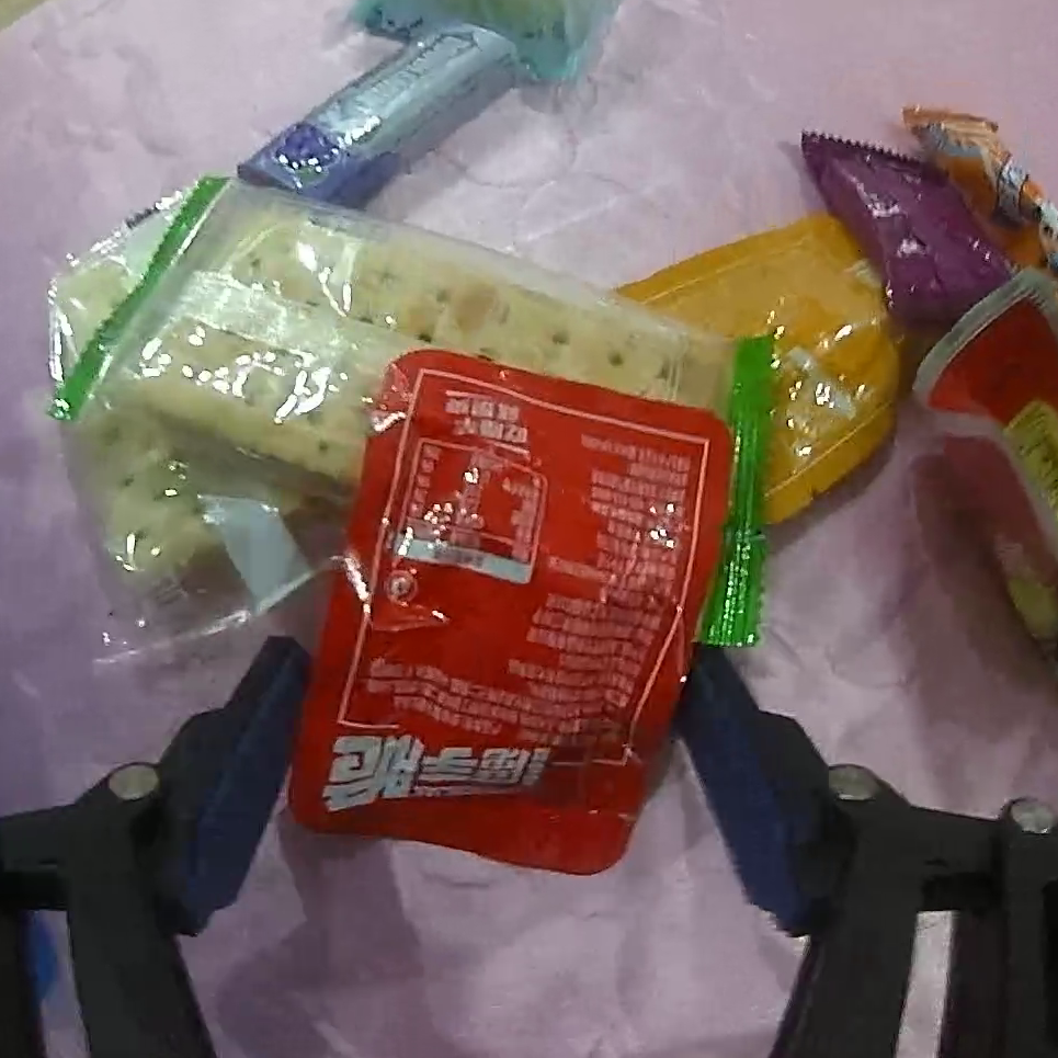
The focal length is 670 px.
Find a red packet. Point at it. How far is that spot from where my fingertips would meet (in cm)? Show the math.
Where the fingertips would meet: pixel (485, 647), depth: about 13.1 cm
Red packet: pixel (535, 524), depth: about 9.5 cm
Forward = object depth - fingertip depth = 9.5 - 13.1 = -3.6 cm
Right of the fingertips: about 0.7 cm
Down from the fingertips: about -2.7 cm
Total distance = sqrt(forward^2 + right^2 + down^2) = sqrt((-3.6)^2 + 0.7^2 + (-2.7)^2) = 4.6 cm
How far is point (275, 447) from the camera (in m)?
0.099
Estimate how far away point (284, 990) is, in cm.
8.8
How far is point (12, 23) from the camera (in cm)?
19.8
